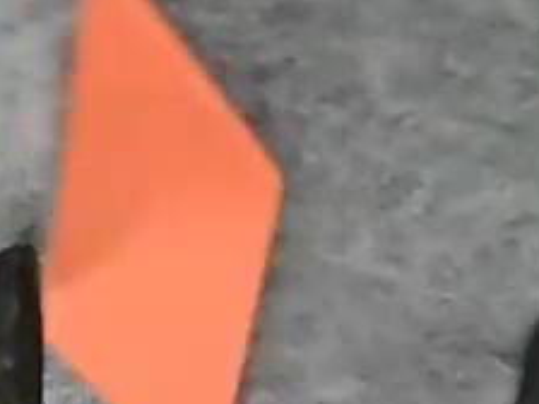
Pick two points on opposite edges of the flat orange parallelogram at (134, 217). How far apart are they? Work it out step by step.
Real size ~ 2.7 cm
Opposite edges: (57, 207), (272, 236)
Size in the image = sqrt((272 - 57)**2 + (236 - 207)**2) = 217 px
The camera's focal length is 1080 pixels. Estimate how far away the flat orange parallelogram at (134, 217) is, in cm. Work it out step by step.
Depth = focal length * real size / size in the image = 1080 * 2.7 / 217 = 13.4 cm
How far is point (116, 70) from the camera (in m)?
0.13
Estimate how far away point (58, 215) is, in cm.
13.5
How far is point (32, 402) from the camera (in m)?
0.12
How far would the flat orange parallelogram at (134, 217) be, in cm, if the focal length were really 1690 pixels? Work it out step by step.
Depth = focal length * real size / size in the image = 1690 * 2.7 / 217 = 21.0 cm
